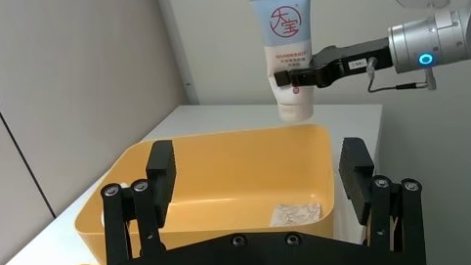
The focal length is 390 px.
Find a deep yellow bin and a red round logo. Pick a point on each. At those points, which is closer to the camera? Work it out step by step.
Deep yellow bin: pixel (235, 174), depth ≈ 56.2 cm
Red round logo: pixel (285, 20), depth ≈ 46.2 cm
Compare the depths: 46.2 < 56.2
Closer: red round logo
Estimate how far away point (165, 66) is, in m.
0.898
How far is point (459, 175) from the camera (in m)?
0.818
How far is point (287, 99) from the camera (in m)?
0.510
